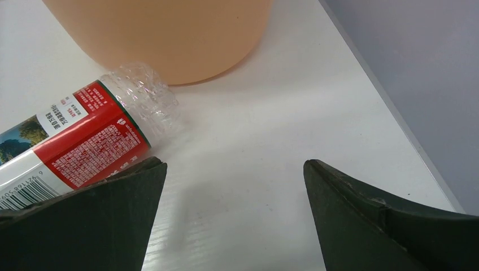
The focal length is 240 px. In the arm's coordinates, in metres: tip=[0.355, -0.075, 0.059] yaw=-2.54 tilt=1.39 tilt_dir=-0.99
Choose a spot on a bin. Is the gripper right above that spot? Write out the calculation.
Bin: at (164, 34)
Going straight down, the gripper lands at: (229, 190)
Error right in the picture ≈ -0.052 m
Error up in the picture ≈ 0.092 m
Picture right, in the arm's axes = (cos(yaw), sin(yaw)) = (cos(-2.54), sin(-2.54)) = (-0.824, -0.566)
Picture up, in the arm's axes = (-sin(yaw), cos(yaw)) = (0.566, -0.824)
Move = error right × picture right + error up × picture up = -0.052 × (-0.824, -0.566) + 0.092 × (0.566, -0.824) = (0.095, -0.046) m
Goal = tip + move = (0.355, -0.075) + (0.095, -0.046) = (0.450, -0.121) m
Distance to move = √(0.095² + (-0.046)²) = 0.106 m
Lined up (within 0.02 m)? 0.106 ≥ 0.02, so no
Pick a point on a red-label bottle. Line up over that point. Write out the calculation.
Red-label bottle: at (85, 135)
Going straight down, the gripper lands at: (229, 190)
Error right in the picture ≈ -0.091 m
Error up in the picture ≈ 0.014 m
Picture right, in the arm's axes = (cos(yaw), sin(yaw)) = (cos(-2.54), sin(-2.54)) = (-0.824, -0.566)
Picture up, in the arm's axes = (-sin(yaw), cos(yaw)) = (0.566, -0.824)
Move = error right × picture right + error up × picture up = -0.091 × (-0.824, -0.566) + 0.014 × (0.566, -0.824) = (0.083, 0.040) m
Goal = tip + move = (0.355, -0.075) + (0.083, 0.040) = (0.438, -0.035) m
Distance to move = √(0.083² + 0.040²) = 0.092 m
Lined up to begin with (within 0.02 m)? 0.092 ≥ 0.02, so no
